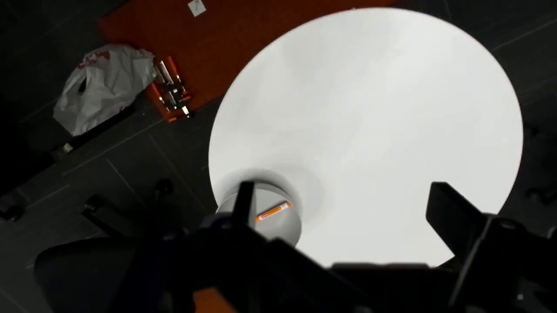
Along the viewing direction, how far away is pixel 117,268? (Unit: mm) 1325
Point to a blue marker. not in frame
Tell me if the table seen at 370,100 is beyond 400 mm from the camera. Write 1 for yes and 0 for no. 1
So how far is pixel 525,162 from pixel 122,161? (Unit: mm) 1964
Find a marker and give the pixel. 273,211
